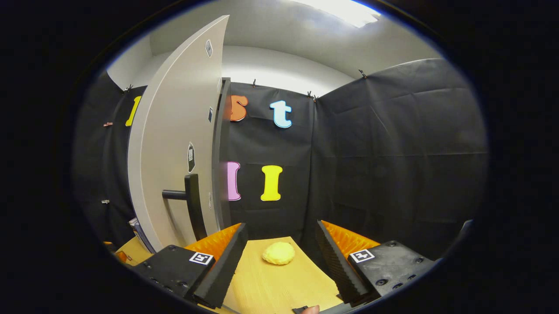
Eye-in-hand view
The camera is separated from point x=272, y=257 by 20 in.
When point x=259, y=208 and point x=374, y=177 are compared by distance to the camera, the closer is point x=374, y=177.
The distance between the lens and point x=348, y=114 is 28 in.
